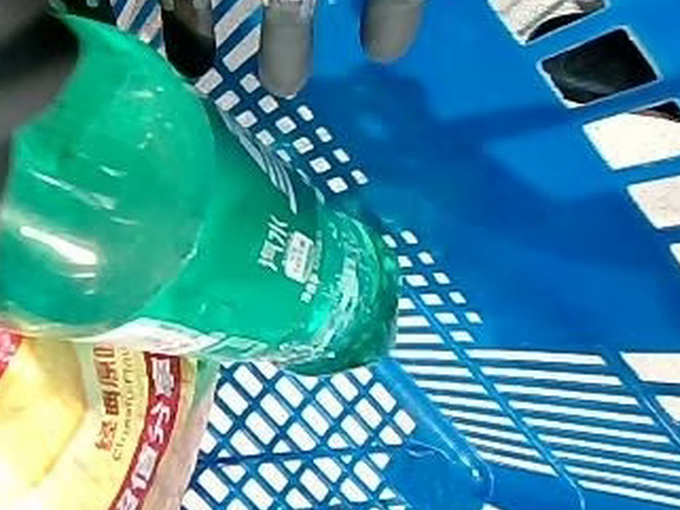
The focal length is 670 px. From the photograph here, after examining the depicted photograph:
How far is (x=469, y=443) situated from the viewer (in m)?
0.369

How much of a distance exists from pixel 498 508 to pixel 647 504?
0.065 meters

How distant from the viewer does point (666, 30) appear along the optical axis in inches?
5.67

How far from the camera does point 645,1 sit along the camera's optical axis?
141 mm

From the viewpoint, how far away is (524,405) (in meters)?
0.324

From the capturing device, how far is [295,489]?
35.4cm

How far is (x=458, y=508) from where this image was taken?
37.0 cm

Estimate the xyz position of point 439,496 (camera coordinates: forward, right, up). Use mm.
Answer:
(374, 48, -124)

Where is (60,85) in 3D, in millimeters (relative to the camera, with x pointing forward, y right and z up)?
(51, -22, 14)

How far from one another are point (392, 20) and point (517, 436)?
0.779 feet

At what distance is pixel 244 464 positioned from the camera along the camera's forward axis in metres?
0.345

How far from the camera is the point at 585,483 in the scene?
34.1 centimetres

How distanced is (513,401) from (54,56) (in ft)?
0.993

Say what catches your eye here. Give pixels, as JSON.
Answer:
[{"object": "bottle", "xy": [193, 244]}]
